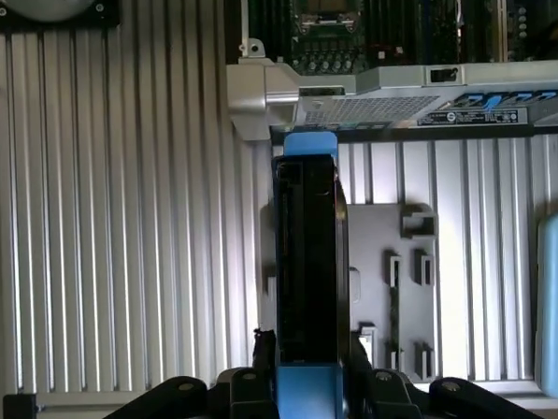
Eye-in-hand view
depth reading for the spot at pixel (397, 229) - 44.0 cm
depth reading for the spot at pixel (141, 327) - 45.2 cm
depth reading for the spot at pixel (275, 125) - 39.1 cm
